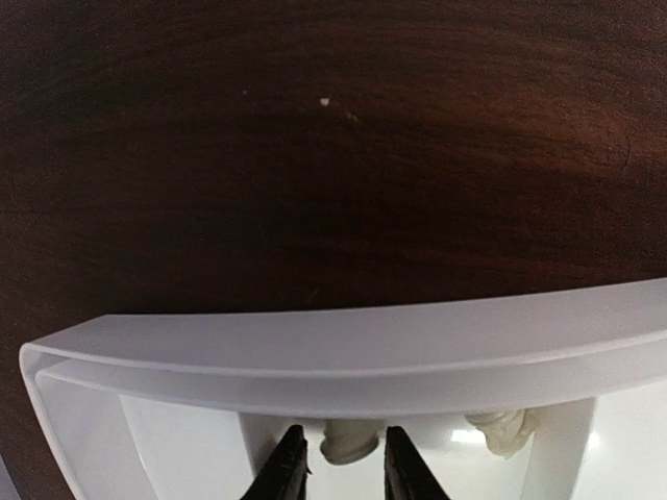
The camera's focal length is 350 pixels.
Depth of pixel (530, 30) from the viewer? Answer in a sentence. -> Relative to the camera, pixel (530, 30) sits at a depth of 81 mm.
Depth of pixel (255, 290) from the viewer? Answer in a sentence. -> Relative to the camera, pixel (255, 290) sits at a depth of 105 mm.
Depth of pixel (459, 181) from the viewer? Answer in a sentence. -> Relative to the camera, pixel (459, 181) sits at a depth of 91 mm.
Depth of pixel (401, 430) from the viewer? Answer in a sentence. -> Relative to the camera, pixel (401, 430) sits at a depth of 87 mm.
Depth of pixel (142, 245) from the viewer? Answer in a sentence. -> Relative to the camera, pixel (142, 245) sits at a depth of 111 mm.
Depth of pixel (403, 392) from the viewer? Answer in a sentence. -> Relative to the camera, pixel (403, 392) sits at a depth of 59 mm.
